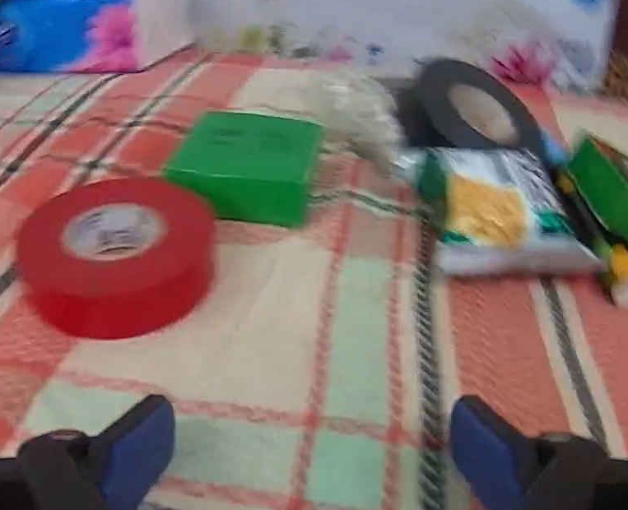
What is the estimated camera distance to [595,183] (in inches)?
9.51

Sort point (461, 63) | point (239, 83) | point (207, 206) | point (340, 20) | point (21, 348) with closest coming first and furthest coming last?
1. point (21, 348)
2. point (207, 206)
3. point (461, 63)
4. point (239, 83)
5. point (340, 20)

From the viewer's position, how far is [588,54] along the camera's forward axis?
42.1 centimetres

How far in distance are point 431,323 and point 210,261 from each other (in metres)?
0.08

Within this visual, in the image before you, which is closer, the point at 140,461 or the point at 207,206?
the point at 140,461

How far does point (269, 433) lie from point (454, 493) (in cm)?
5.0

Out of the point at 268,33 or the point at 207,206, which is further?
the point at 268,33

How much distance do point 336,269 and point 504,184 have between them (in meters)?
0.07

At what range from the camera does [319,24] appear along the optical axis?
0.44 meters

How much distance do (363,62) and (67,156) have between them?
256mm

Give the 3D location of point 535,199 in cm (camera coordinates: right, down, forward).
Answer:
(8.2, -2.1, 21.7)

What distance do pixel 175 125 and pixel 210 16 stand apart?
18.5cm

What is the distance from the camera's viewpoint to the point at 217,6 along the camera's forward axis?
438mm

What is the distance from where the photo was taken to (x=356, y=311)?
198 millimetres

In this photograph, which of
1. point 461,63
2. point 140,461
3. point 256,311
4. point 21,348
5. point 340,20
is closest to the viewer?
point 140,461

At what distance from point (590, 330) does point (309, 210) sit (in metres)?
0.12

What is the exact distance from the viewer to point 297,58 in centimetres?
42.3

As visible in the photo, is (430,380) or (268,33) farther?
(268,33)

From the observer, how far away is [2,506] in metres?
0.08

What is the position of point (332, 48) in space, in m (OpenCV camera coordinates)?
(0.014, -0.157, 0.447)

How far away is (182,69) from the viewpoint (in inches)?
15.23

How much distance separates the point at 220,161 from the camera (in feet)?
0.79

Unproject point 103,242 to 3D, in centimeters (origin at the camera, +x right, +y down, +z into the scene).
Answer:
(-7.1, -0.4, 19.8)
